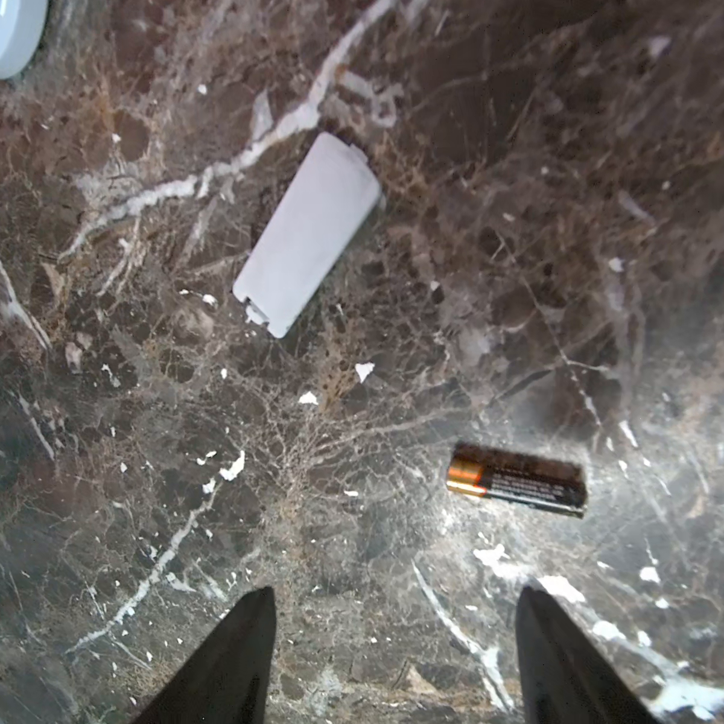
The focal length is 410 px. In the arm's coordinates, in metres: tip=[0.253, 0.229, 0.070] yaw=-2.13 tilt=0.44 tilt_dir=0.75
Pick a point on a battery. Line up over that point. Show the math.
Battery: pixel (473, 478)
Where the gripper would land: (449, 488)
Gap right in the image ≈ 0.008 m
Gap up in the image ≈ 0.005 m
Image right, in the arm's axes = (cos(yaw), sin(yaw)) = (cos(-2.13), sin(-2.13)) = (-0.531, -0.848)
Image up, in the arm's axes = (-sin(yaw), cos(yaw)) = (0.848, -0.531)
Move = gap right · image right + gap up · image up = 0.008 · (-0.531, -0.848) + 0.005 · (0.848, -0.531) = (0.000, -0.009) m
Target = tip + move = (0.253, 0.229) + (0.000, -0.009) = (0.253, 0.220) m
Length of the move = √(0.000² + (-0.009)²) = 0.009 m
Lined up already (within 0.02 m)? 0.009 < 0.02, so yes
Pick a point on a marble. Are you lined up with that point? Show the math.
Marble: pixel (654, 282)
Where the gripper would land: (449, 488)
Gap right in the image ≈ 0.049 m
Gap up in the image ≈ 0.065 m
Image right, in the arm's axes = (cos(yaw), sin(yaw)) = (cos(-2.13), sin(-2.13)) = (-0.531, -0.848)
Image up, in the arm's axes = (-sin(yaw), cos(yaw)) = (0.848, -0.531)
Move = gap right · image right + gap up · image up = 0.049 · (-0.531, -0.848) + 0.065 · (0.848, -0.531) = (0.029, -0.076) m
Target = tip + move = (0.253, 0.229) + (0.029, -0.076) = (0.282, 0.153) m
Length of the move = √(0.029² + (-0.076)²) = 0.081 m
Lined up (within 0.02 m)? 0.081 ≥ 0.02, so no
